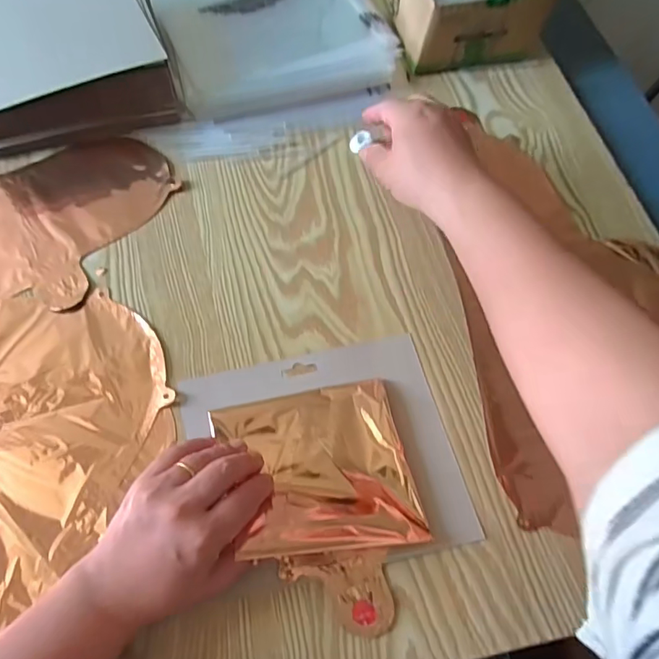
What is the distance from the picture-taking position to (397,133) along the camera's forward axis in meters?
0.410

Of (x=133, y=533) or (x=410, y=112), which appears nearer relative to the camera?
(x=133, y=533)

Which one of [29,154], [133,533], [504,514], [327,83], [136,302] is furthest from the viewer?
[327,83]

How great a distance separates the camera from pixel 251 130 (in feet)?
1.650

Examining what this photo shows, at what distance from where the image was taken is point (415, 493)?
14.06 inches

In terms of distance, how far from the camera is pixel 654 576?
0.714ft

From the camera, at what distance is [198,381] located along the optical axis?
0.385m

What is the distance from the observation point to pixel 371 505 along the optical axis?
1.150 feet

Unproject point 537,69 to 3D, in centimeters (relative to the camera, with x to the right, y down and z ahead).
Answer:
(21.5, -27.3, 58.6)

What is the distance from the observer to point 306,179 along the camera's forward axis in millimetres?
487

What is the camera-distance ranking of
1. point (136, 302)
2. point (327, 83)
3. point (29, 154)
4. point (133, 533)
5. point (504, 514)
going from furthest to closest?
point (327, 83), point (29, 154), point (136, 302), point (504, 514), point (133, 533)

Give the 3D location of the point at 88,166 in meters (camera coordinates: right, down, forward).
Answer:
(-0.238, -0.158, 0.473)

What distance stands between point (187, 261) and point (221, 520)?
0.236 m

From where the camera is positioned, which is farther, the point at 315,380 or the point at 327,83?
the point at 327,83

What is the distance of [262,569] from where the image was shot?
1.078 feet

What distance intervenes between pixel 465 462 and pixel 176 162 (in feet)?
1.223

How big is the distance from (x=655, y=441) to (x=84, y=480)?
0.347 m

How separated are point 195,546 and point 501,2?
0.538 metres

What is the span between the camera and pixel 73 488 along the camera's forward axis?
0.336 m

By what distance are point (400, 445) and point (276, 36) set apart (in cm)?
46.9

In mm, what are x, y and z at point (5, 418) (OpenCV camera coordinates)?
(-251, 69, 352)

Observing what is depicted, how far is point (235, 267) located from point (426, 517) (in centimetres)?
25.4

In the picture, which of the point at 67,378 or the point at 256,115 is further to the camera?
the point at 256,115
